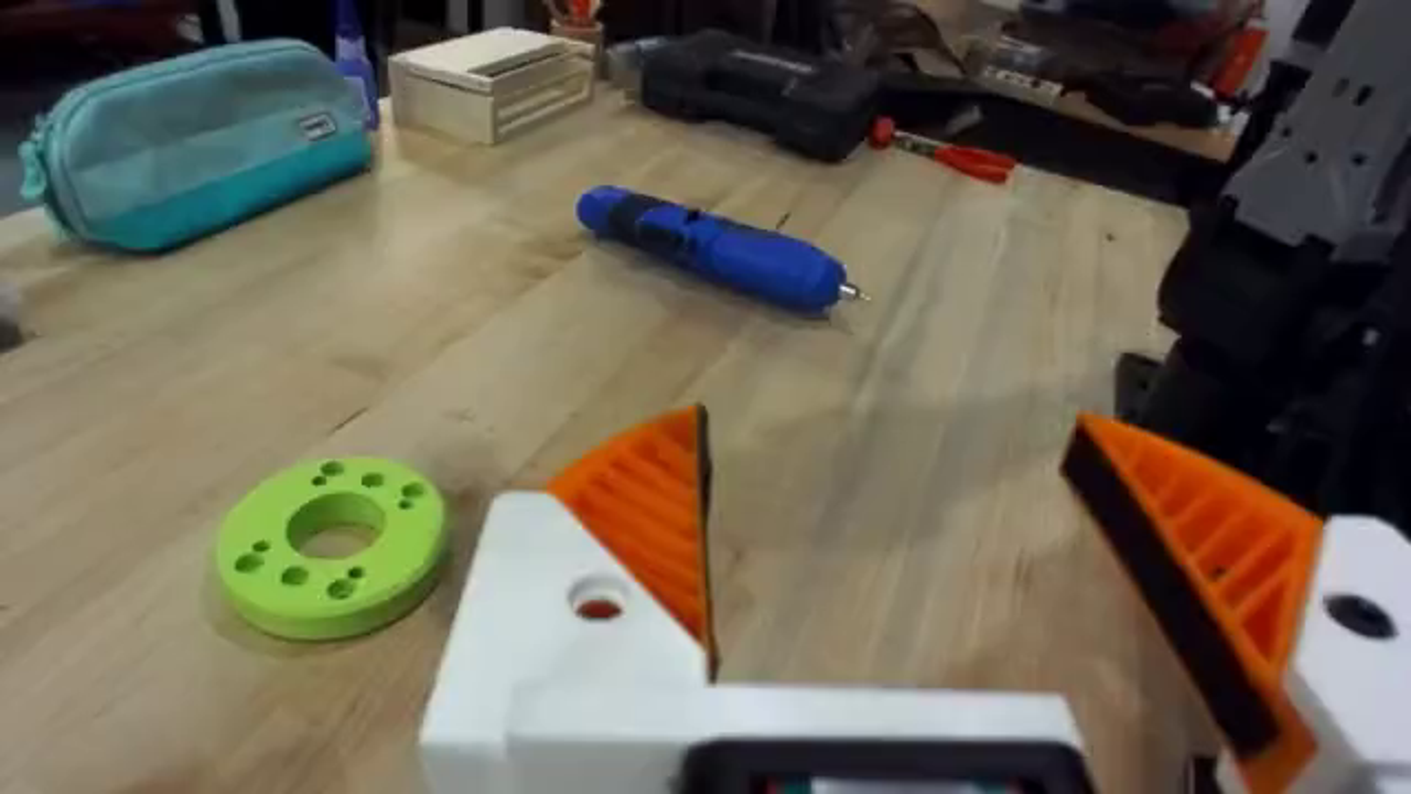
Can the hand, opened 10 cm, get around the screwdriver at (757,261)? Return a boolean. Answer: True
